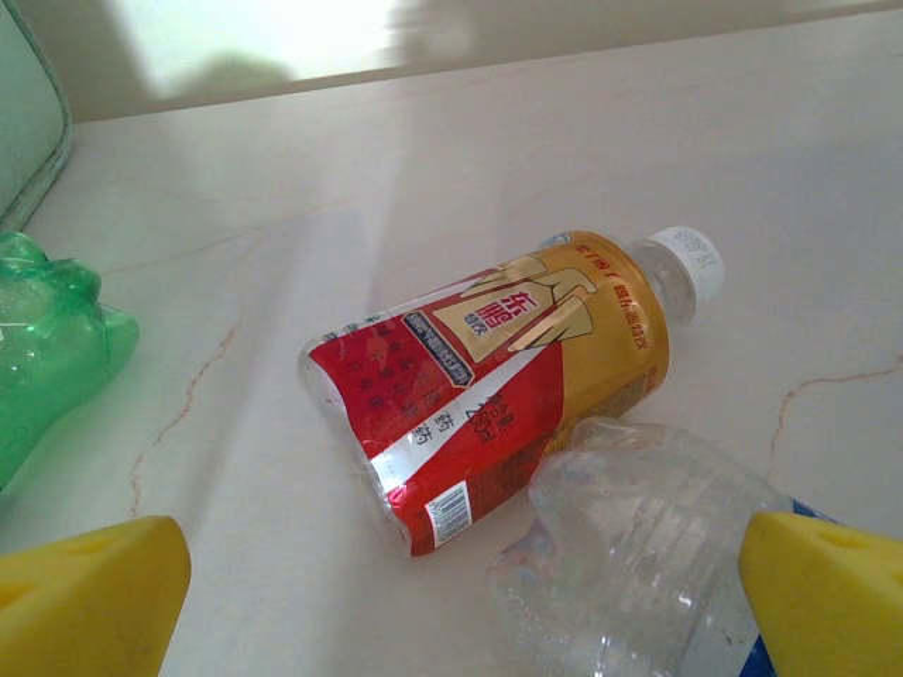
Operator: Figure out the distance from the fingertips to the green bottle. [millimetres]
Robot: approx. 165 millimeters
